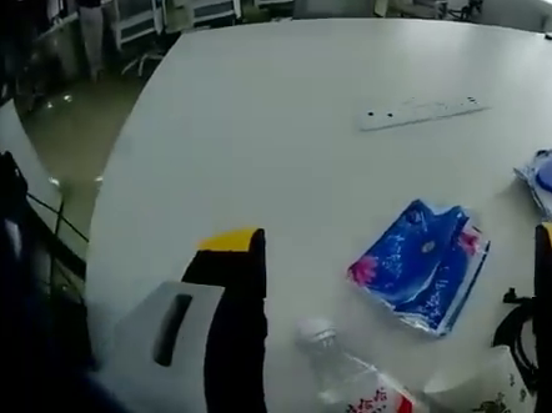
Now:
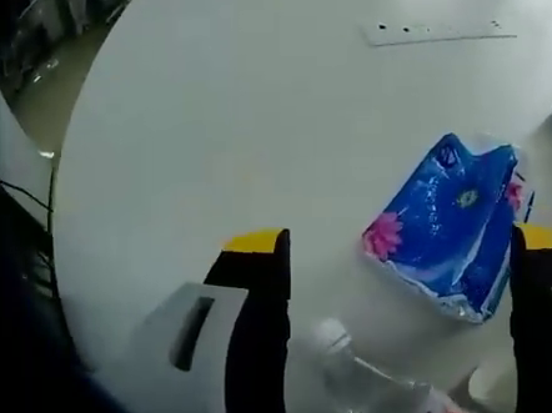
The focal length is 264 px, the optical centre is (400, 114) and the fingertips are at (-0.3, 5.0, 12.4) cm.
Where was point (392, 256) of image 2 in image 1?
[368, 284]
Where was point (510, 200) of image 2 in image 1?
[464, 248]
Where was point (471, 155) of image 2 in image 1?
[433, 215]
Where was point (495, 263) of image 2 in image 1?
[449, 293]
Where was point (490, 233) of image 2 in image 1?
[444, 272]
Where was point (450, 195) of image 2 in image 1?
[414, 244]
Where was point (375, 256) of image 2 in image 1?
[355, 283]
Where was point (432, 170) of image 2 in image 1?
[402, 227]
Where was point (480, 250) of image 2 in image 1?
[434, 282]
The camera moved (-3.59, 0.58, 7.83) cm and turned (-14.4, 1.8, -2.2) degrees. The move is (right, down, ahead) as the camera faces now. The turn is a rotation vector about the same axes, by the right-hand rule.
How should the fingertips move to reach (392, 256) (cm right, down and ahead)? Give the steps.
Same point in image 1: (368, 284)
Lens distortion: too large to triangulate
Depth by eye ≈ 15.4 cm
Right of the camera ≈ -0.5 cm
Down from the camera ≈ 9.2 cm
From the fingertips = (right, down, depth) - fingertips = (-0.5, 9.2, 15.4) - (-0.3, 5.0, 12.4) = (-0.2, 4.2, 3.0) cm
Between the fingers? no
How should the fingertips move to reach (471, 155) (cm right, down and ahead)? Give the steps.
Same point in image 1: (433, 215)
Lens distortion: small
Without the rotation = (433, 215) rotated by (14.4, -1.8, 2.2) degrees = (420, 145)
Parallax in x = 420 - 471 = -51 px
Pixels from centre = 420 - 400 = 20 px
Depth = (focal length * move right - pixels from centre * move ahead) / parallax = (264 * (-3.59) - 20 * 7.83) / (-51) = (-947.76 - 156.6) / (-51) = -1104.36 / (-51) = 21.7 cm
Right of the camera ≈ 6.0 cm
Down from the camera ≈ 3.4 cm
From the fingertips = (right, down, depth) - fingertips = (6.0, 3.4, 21.7) - (-0.3, 5.0, 12.4) = (6.3, -1.6, 9.3) cm
Between the fingers? no
